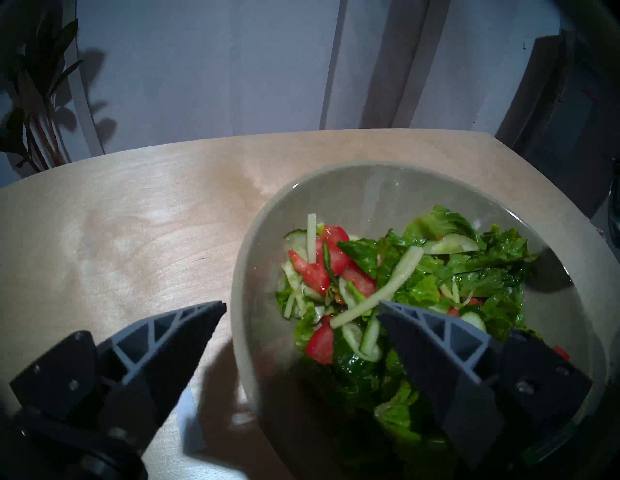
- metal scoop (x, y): Not in view
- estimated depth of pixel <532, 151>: 266.6 centimetres
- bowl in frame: Yep
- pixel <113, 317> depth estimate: 16.5 centimetres
